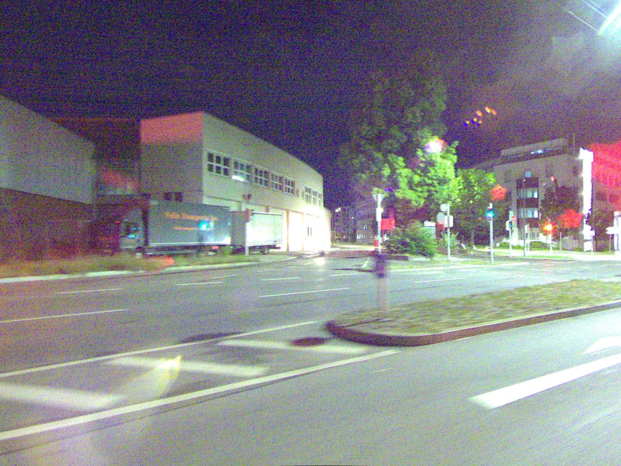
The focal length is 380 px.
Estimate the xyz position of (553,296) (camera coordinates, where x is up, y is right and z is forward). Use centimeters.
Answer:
(-139, 550, 839)

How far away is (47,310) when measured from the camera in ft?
24.8

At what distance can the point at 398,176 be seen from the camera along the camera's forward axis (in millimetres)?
25671

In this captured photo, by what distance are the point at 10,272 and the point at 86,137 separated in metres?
25.1

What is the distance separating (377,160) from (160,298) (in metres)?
22.3

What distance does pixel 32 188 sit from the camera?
2687 cm

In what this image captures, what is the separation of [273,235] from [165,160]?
11.3 m

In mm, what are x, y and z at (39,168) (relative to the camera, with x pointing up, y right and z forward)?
(4369, -18999, 27775)

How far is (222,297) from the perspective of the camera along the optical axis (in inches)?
356

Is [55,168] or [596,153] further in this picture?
[596,153]

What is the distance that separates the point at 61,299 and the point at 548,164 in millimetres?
76823

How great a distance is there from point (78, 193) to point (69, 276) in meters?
22.4

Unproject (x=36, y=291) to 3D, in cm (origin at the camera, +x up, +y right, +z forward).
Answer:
(-143, -702, 1010)

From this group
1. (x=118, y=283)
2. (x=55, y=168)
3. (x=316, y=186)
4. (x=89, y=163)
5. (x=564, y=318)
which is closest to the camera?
(x=564, y=318)

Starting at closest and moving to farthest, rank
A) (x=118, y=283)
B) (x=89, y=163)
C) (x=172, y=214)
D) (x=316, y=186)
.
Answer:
1. (x=118, y=283)
2. (x=172, y=214)
3. (x=89, y=163)
4. (x=316, y=186)

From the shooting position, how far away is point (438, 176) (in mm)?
26365

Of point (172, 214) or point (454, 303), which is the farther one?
point (172, 214)

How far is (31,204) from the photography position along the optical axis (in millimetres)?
26944

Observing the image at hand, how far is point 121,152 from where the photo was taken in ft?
125

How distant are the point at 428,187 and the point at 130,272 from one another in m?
19.4

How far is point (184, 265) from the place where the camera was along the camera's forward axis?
1867 cm

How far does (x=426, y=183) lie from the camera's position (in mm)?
26117

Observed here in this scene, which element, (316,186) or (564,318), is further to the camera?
(316,186)
